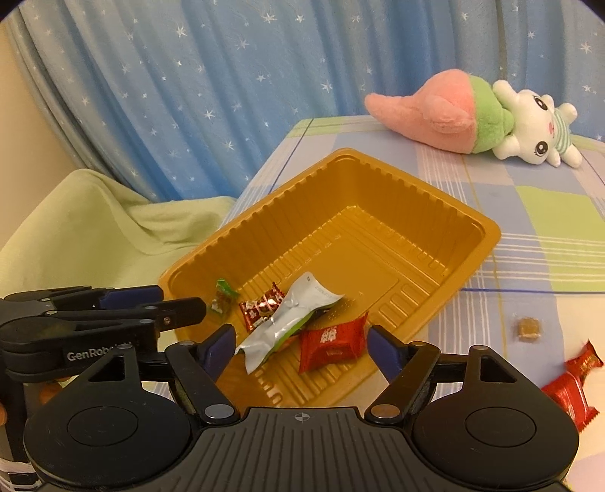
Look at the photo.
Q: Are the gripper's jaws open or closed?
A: The gripper's jaws are open.
Q: I'd like to know which is nearer the camera: pixel (210, 26) or the orange plastic tray located at (446, 212).
A: orange plastic tray located at (446, 212)
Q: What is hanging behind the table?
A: A blue curtain with white stars
Q: Which is further off, pixel (108, 388) or the silver pouch located at (291, 318)?
A: silver pouch located at (291, 318)
Q: I'd like the distance from the camera to the red-and-white candy located at (261, 309). (in inches)
A: 10.8
Q: Going by depth from the camera, is the green candy located at (223, 299) the nearer one relative to the red packet located at (333, 343)? Write 1 for yes and 0 for no.
A: 0
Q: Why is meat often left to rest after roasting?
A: Resting lets the juices settle back through the meat so it stays moist when cut.
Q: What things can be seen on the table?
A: There is an orange-brown plastic tray, several small wrapped snacks and a soft plush toy with a white animal face.
